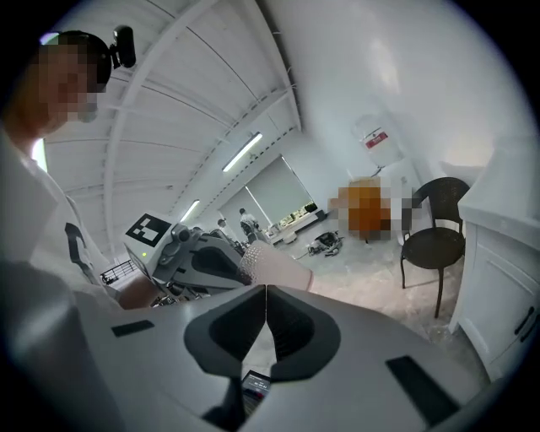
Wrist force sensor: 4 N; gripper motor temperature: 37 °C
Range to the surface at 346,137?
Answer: 1.61 metres
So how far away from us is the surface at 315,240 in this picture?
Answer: 2.50 metres
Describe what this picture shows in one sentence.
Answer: A fisheye view past a gripper's dark jaws shows a white room with a curved ceiling, a person wearing a head-mounted device on the left, some equipment, and a dark chair beside a white cabinet on the right.
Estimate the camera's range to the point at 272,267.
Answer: 0.16 metres
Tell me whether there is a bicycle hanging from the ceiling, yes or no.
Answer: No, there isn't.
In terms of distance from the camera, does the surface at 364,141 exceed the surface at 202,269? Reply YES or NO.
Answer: YES
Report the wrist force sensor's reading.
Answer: The wrist force sensor reads 4 N.
